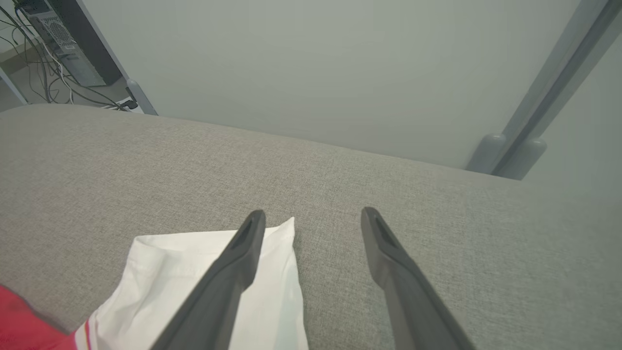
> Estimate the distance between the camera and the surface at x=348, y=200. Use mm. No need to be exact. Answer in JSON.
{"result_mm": 202}
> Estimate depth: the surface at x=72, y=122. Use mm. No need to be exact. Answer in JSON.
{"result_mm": 325}
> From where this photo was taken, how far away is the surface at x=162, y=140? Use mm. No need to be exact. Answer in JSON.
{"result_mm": 274}
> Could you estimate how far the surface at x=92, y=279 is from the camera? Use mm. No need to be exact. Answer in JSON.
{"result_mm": 167}
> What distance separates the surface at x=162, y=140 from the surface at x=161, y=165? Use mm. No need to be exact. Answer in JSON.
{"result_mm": 48}
